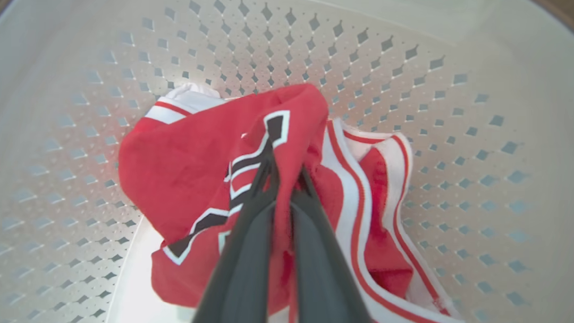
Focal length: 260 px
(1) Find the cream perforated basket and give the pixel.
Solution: (412,68)
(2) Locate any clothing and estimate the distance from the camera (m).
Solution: (189,174), 0.138m
